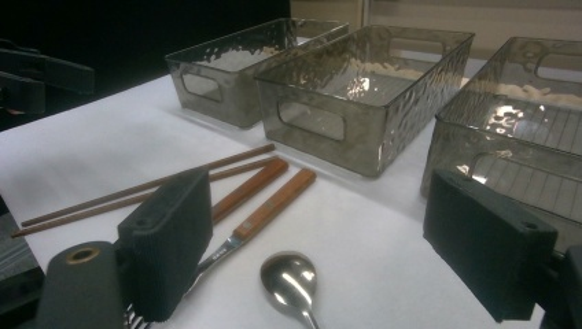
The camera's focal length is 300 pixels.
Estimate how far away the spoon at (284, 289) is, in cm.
20.0
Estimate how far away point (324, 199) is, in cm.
27.1
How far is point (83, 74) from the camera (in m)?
0.282
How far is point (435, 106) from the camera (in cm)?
35.3
